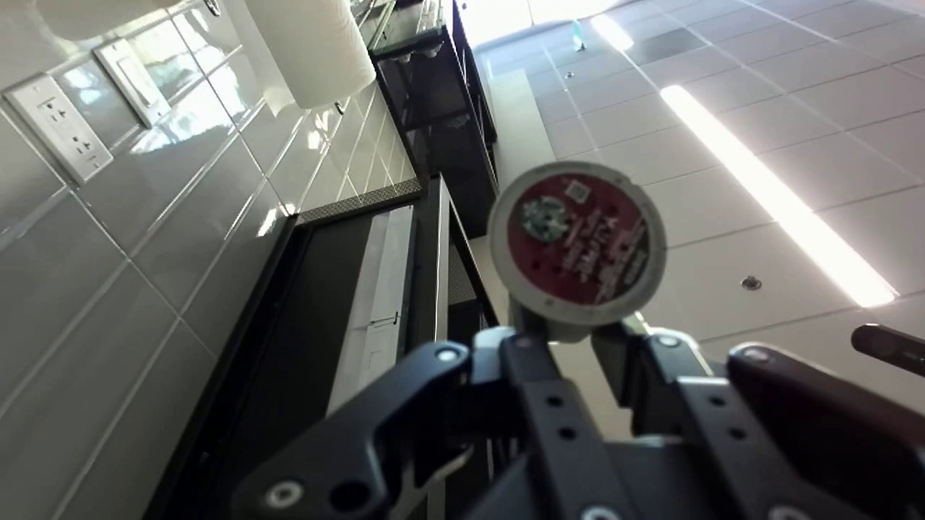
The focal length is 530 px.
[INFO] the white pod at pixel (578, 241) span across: 2in
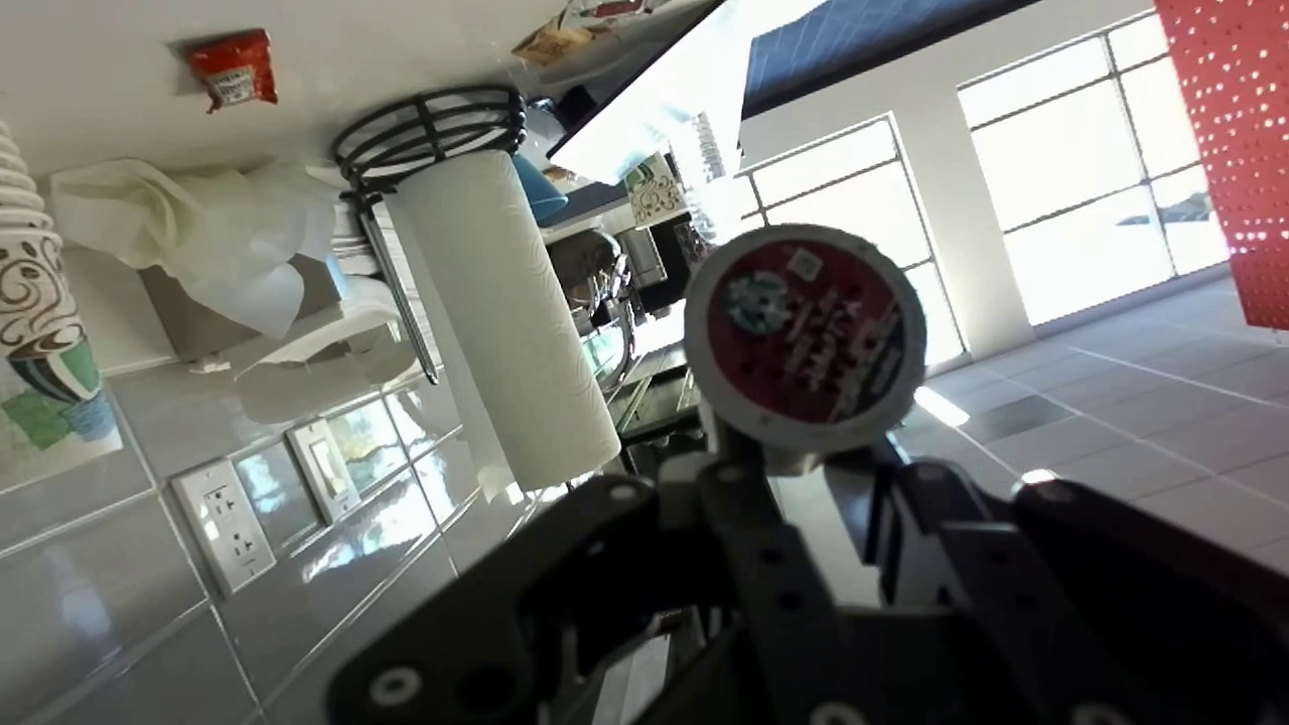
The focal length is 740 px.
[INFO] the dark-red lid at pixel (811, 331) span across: 2in
